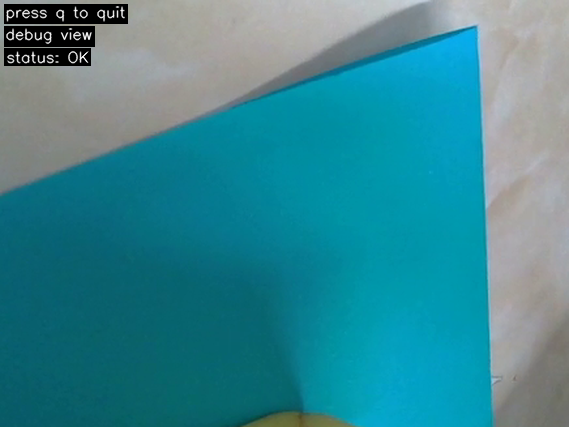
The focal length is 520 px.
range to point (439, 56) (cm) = 9
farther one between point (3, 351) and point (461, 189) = point (461, 189)
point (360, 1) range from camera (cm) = 8
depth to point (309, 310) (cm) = 9
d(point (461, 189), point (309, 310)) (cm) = 4
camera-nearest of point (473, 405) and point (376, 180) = point (376, 180)
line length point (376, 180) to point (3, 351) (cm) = 6
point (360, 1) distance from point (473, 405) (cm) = 9
